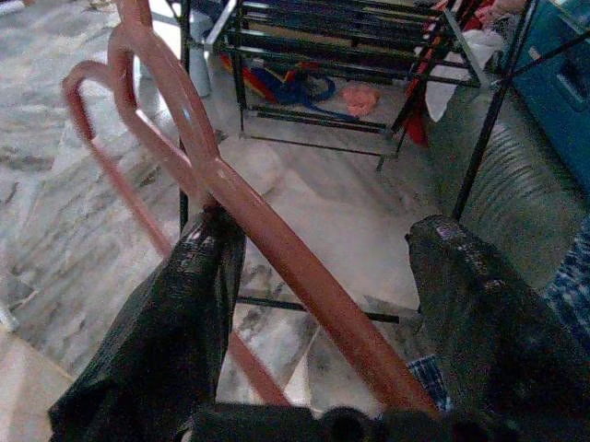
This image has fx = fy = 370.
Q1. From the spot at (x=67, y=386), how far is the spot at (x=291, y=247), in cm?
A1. roughly 85.8 cm

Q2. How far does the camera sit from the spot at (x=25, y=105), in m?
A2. Around 1.235 m.

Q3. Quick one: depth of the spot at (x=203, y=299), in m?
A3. It's about 0.064 m away.

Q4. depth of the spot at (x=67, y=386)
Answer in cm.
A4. Maybe 73.7 cm.

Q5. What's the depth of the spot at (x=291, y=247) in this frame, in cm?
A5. That's 8.3 cm.

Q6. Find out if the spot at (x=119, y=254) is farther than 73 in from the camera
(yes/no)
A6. no

